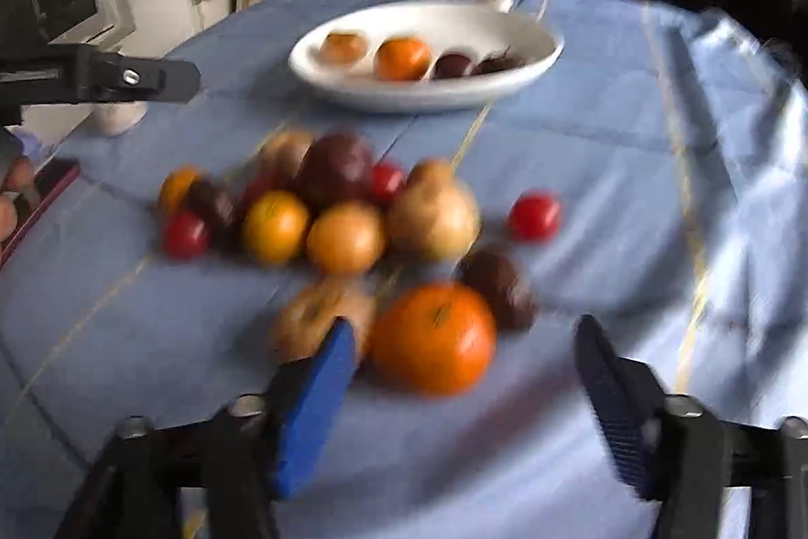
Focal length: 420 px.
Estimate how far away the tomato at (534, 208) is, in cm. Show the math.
Physical span ≈ 2.7 cm
Endpoints: (532, 242), (536, 190)
Span in the image = √((536 - 532)² + (242 - 190)²) = 52 px
Distance from the camera = focal length × physical span / span in the image = 420 × 2.7 / 52 = 21.8 cm
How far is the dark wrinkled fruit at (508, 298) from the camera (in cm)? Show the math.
Physical span ≈ 4.1 cm
Endpoints: (471, 253), (531, 326)
Span in the image = √((531 - 471)² + (326 - 253)²) = 94 px
Distance from the camera = focal length × physical span / span in the image = 420 × 4.1 / 94 = 18.3 cm
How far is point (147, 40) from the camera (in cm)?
107.1
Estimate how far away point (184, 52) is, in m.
0.49
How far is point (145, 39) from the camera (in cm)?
106.5
